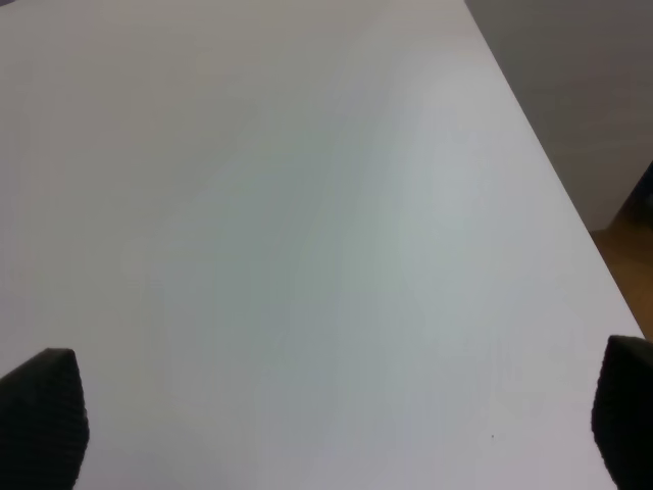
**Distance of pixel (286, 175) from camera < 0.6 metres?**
Yes

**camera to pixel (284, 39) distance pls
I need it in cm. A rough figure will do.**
52 centimetres

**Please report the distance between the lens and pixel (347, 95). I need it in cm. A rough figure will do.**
48 centimetres

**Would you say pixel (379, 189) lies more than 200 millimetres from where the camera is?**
Yes

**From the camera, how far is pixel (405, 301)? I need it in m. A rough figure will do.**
0.35 metres

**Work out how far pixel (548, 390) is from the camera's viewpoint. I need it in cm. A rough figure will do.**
32 centimetres

